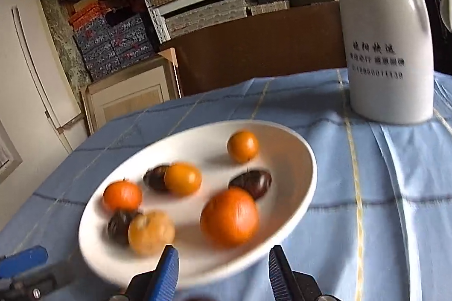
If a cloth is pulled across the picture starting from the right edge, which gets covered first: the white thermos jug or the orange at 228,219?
the white thermos jug
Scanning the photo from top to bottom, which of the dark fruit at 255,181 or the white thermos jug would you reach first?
the white thermos jug
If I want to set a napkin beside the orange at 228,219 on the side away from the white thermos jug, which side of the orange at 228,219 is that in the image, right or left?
left
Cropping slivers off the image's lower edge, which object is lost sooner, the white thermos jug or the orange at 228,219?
the orange
